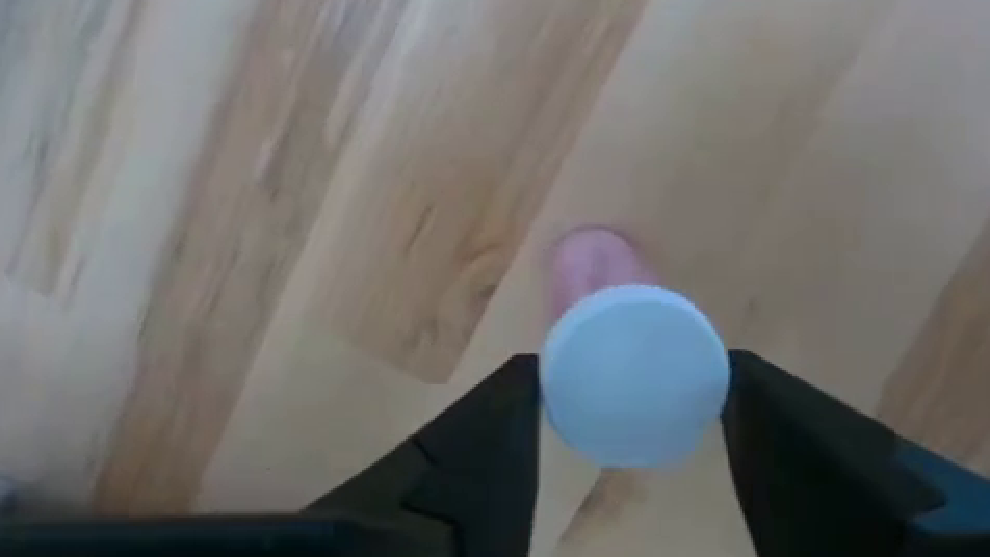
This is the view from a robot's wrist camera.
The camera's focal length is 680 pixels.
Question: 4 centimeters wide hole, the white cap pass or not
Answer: yes

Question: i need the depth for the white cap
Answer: I'd say 9.4 centimeters.

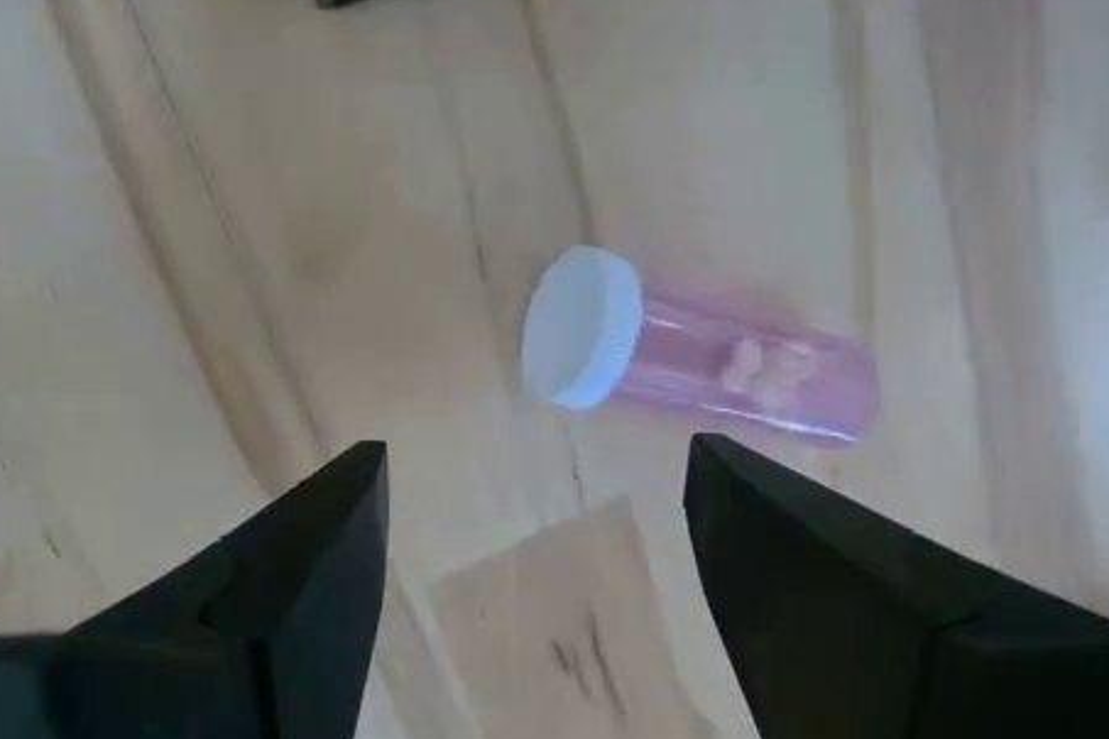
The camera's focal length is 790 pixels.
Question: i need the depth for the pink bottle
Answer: I'd say 15.5 centimeters.

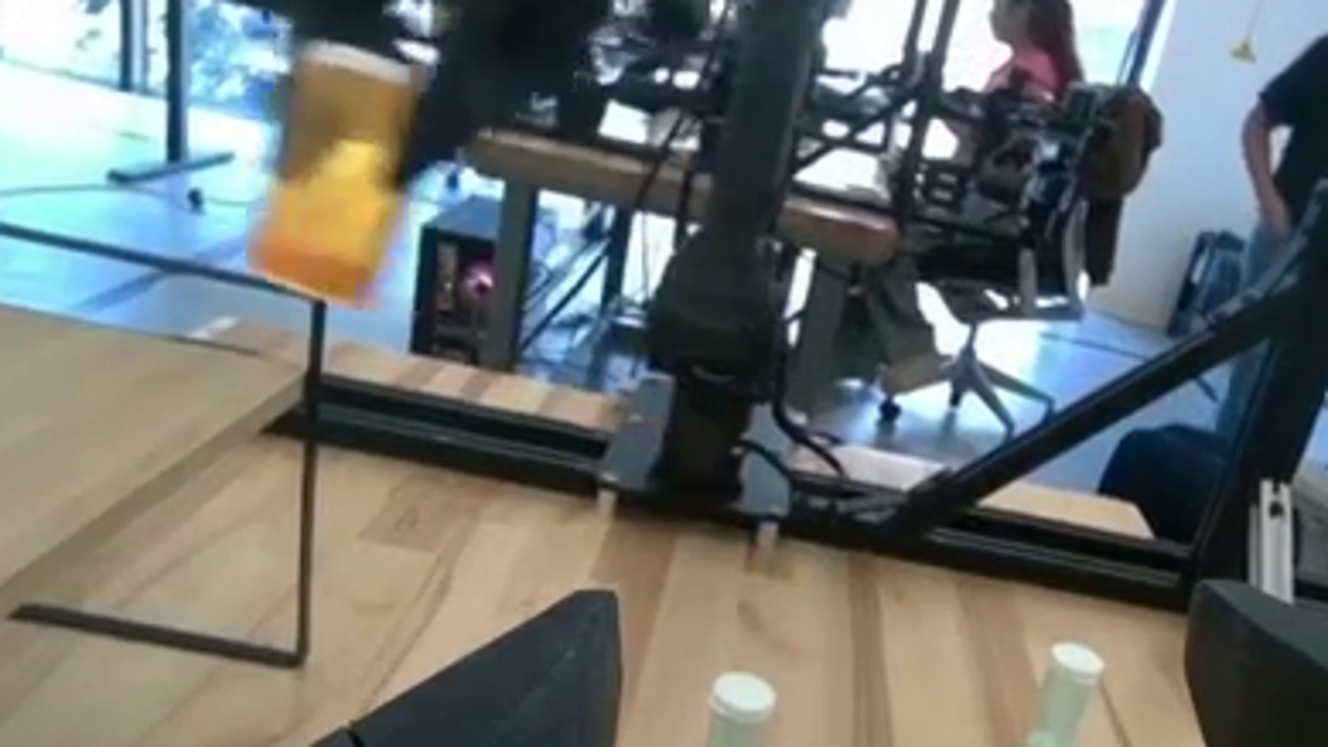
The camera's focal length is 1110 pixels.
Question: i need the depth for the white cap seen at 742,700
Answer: I'd say 45.5 centimeters.

